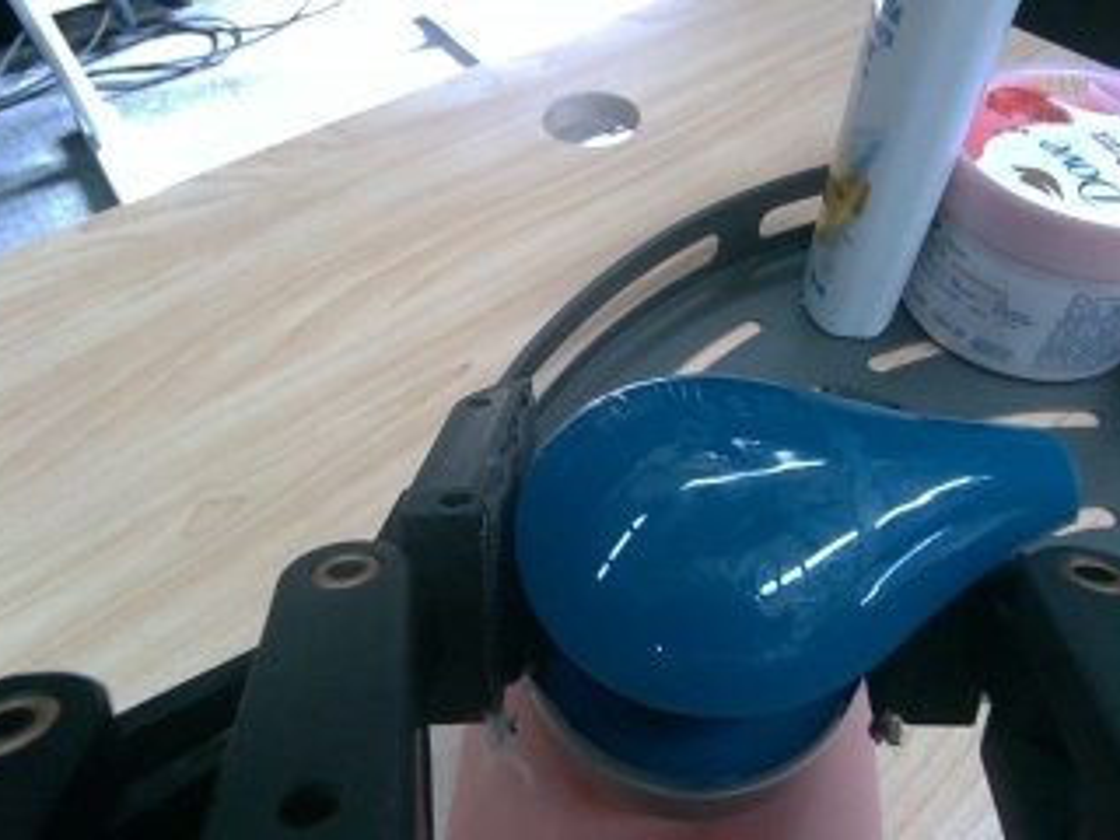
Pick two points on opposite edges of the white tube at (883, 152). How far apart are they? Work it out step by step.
True size ≈ 3.6 cm
Opposite edges: (840, 136), (948, 177)
Size in pixels = √((948 − 840)² + (177 − 136)²) = 116 px
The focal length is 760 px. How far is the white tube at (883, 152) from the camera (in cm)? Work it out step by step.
Distance = focal length × true size ÷ size in pixels = 760 × 3.6 ÷ 116 = 23.6 cm
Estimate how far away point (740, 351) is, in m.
0.291
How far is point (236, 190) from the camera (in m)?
0.362
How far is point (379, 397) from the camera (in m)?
0.281
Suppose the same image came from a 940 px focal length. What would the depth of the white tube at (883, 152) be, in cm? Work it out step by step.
Distance = focal length × true size ÷ size in pixels = 940 × 3.6 ÷ 116 = 29.2 cm
